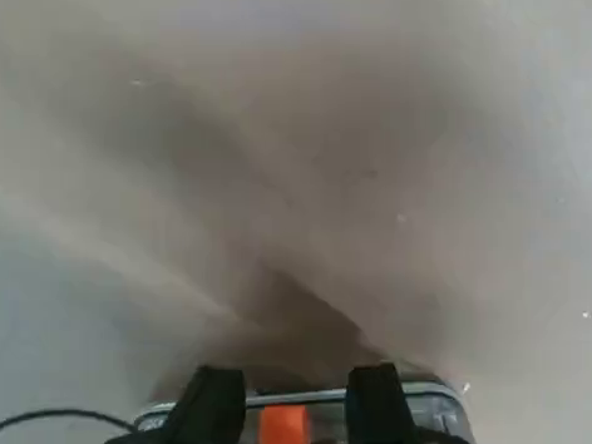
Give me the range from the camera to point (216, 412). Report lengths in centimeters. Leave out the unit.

11.7

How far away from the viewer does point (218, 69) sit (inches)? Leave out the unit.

5.0

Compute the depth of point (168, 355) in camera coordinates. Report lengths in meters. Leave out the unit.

0.180

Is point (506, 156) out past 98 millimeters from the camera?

yes

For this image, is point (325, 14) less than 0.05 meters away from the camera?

no

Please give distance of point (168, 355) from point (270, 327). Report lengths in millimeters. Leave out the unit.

41

